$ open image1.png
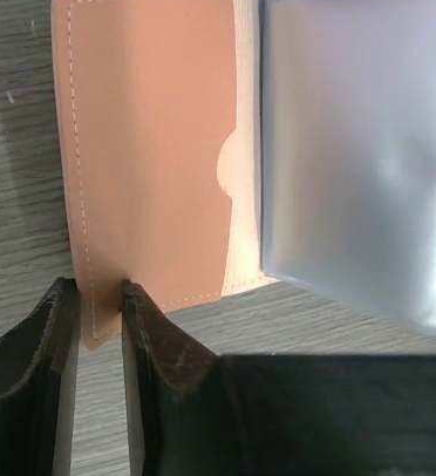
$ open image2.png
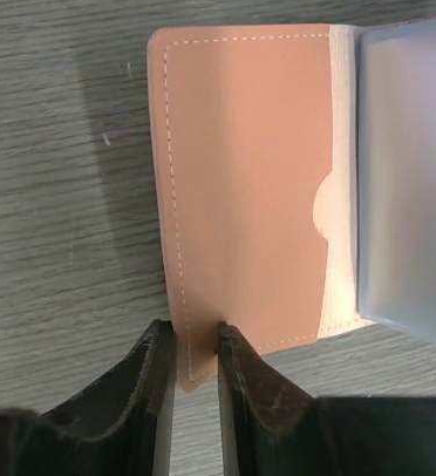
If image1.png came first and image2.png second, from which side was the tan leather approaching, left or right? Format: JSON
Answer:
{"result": "left"}
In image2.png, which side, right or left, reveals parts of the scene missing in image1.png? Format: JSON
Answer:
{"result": "left"}
